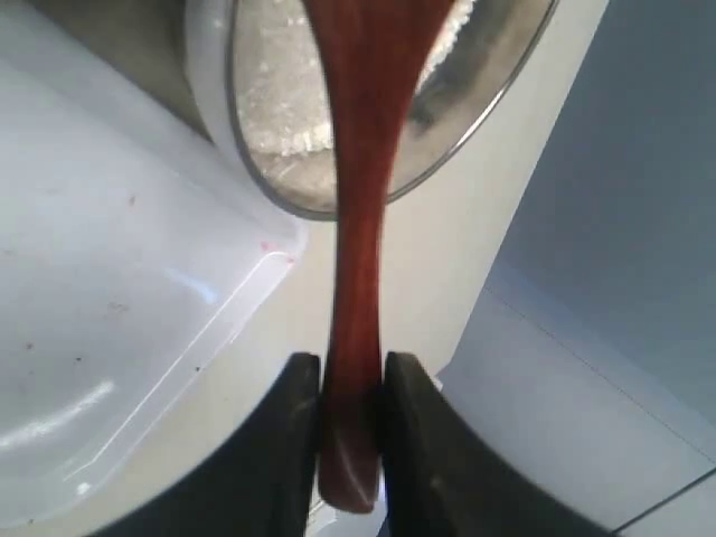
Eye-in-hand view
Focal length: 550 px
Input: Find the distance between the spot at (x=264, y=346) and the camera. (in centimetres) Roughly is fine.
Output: 34 centimetres
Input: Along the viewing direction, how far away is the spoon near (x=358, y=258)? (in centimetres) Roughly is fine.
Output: 10 centimetres
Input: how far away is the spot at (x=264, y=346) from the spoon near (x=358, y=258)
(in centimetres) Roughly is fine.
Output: 26 centimetres
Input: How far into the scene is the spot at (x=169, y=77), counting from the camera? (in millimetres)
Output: 174 millimetres
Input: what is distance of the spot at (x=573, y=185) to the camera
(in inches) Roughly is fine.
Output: 27 inches
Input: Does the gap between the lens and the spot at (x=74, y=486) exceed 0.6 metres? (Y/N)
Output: N
